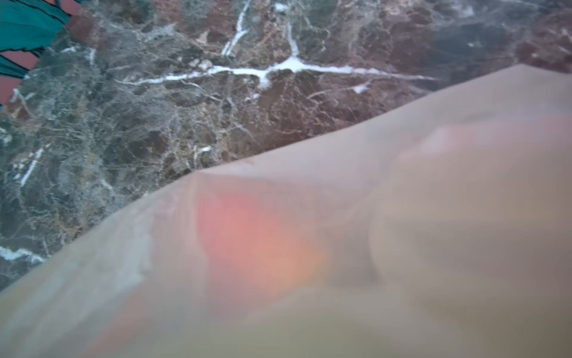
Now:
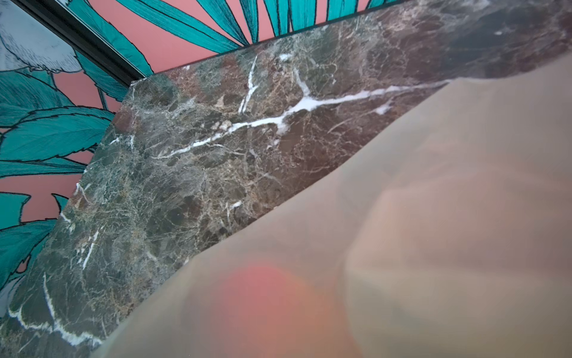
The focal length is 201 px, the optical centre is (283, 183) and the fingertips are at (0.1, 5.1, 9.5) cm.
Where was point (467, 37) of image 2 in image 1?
[446, 40]
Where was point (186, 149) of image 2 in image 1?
[157, 80]
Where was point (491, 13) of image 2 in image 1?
[471, 24]
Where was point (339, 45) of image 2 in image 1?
[336, 12]
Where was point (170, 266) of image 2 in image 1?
[127, 197]
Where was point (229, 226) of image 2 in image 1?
[195, 169]
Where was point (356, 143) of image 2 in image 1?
[330, 115]
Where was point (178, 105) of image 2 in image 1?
[153, 27]
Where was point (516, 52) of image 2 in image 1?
[477, 66]
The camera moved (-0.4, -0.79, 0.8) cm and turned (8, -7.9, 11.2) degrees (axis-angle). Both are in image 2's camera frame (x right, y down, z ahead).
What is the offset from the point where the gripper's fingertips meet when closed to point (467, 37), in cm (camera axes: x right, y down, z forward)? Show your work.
Match in image 1: (446, 40)
Lens distortion: small, but non-square pixels can throw off triangulation
Estimated depth ≈ 12.8 cm
Right of the camera ≈ 11.8 cm
Down from the camera ≈ -8.7 cm
Offset = (right, down, depth) − fingertips = (11.8, -8.7, 12.8) − (0.1, 5.1, 9.5) = (11.7, -13.8, 3.3) cm
Between the fingers? no
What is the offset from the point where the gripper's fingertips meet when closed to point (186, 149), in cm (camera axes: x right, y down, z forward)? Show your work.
Match in image 1: (157, 80)
Lens distortion: small, but non-square pixels can throw off triangulation
Estimated depth ≈ 21.8 cm
Right of the camera ≈ -10.6 cm
Down from the camera ≈ -3.5 cm
Offset = (right, down, depth) − fingertips = (-10.6, -3.5, 21.8) − (0.1, 5.1, 9.5) = (-10.7, -8.6, 12.3) cm
Between the fingers? no
